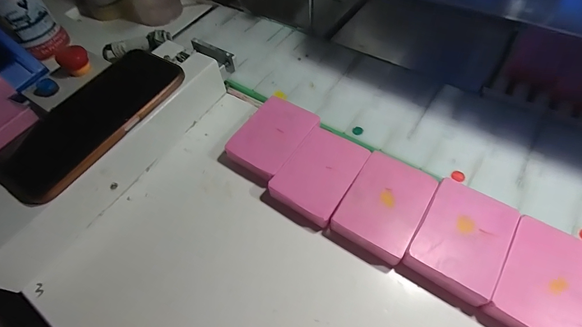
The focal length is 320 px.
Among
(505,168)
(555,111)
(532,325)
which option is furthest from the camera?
(555,111)

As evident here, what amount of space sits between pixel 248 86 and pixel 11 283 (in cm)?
26.6

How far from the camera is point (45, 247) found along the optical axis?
0.250 metres

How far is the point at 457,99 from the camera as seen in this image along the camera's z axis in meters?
0.321

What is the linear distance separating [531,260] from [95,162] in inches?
13.15

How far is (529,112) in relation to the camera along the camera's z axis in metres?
0.317

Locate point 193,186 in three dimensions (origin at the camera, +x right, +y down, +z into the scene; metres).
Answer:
(-0.091, 0.022, 0.292)

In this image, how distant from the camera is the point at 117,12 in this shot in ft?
1.551

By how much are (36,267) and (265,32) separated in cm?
33.5

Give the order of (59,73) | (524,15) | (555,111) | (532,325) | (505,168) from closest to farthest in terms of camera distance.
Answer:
1. (532,325)
2. (524,15)
3. (505,168)
4. (555,111)
5. (59,73)

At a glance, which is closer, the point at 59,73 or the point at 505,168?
the point at 505,168

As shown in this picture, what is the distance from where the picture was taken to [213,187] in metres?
0.294

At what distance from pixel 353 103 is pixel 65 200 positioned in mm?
269

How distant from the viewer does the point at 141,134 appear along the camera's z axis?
279 millimetres

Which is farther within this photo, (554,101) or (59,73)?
(59,73)

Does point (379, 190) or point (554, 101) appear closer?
point (379, 190)

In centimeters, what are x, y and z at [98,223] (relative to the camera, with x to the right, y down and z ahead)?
(-17.2, 5.4, 28.2)

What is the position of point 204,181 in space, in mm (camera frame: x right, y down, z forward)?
(-81, 17, 295)

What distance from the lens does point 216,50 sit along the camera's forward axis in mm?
354

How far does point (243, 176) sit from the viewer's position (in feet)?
0.965

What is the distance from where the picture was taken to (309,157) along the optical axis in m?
0.279

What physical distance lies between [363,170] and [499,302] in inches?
5.06

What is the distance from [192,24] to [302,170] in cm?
29.2
